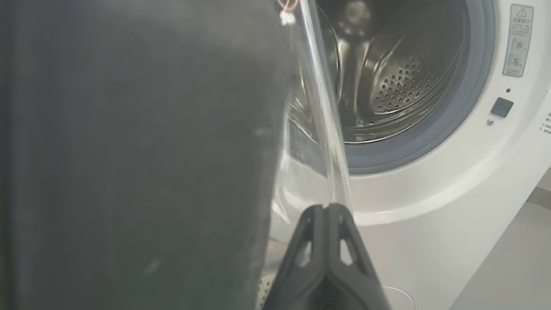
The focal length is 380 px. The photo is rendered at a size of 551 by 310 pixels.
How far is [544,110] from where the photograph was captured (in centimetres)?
42.7

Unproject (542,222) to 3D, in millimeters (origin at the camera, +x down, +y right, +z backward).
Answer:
(223, 859, -1141)

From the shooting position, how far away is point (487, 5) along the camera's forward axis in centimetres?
38.6

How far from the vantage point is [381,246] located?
21.96 inches

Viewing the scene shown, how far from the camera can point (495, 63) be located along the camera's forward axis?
42.1 centimetres

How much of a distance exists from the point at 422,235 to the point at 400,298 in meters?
0.132

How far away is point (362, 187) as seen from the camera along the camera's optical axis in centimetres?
53.1

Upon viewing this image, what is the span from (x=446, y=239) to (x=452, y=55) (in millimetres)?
264

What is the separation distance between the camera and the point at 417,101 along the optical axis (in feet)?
1.570

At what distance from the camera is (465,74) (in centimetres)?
43.6

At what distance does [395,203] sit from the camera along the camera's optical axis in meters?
0.531

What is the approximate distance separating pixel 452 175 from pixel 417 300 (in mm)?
233

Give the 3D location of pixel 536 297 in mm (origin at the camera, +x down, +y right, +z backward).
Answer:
(344, 617, -842)

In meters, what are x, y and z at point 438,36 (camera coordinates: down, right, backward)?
(-0.140, 0.191, -0.433)

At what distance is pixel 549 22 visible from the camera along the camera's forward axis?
37.8 cm

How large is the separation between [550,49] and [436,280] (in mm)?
371
